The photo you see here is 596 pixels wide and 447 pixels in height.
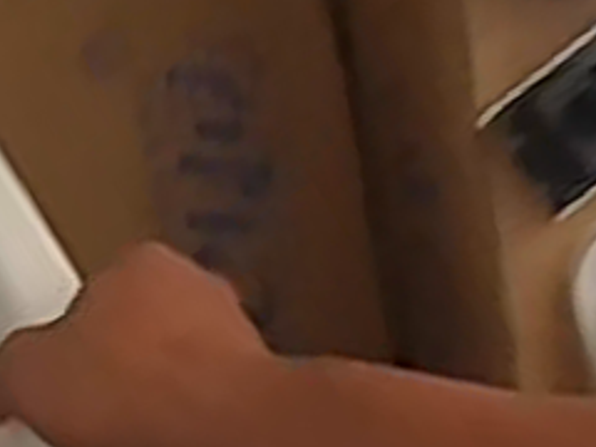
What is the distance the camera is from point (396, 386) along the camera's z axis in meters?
0.438

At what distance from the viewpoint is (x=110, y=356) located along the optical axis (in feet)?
1.633

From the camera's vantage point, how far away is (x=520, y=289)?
61.3cm

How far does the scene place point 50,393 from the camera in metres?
0.519

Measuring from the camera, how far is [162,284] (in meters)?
0.539

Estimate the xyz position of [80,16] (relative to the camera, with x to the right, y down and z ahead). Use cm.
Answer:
(-10.6, -10.1, 80.4)

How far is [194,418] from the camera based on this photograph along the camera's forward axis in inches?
18.82

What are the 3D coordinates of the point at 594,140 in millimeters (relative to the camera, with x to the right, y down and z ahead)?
(103, -29, 596)

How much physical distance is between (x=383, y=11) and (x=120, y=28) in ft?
0.456

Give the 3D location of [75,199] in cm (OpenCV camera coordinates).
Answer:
(-10.5, -1.1, 78.4)

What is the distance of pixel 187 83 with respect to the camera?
80.7cm

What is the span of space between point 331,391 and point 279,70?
39.3 centimetres

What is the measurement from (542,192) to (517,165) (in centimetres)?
1.3

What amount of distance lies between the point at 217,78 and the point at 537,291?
25.6cm

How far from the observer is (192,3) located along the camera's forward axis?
815 millimetres

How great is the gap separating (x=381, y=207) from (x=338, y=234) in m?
0.026

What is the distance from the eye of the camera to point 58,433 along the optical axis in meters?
0.521
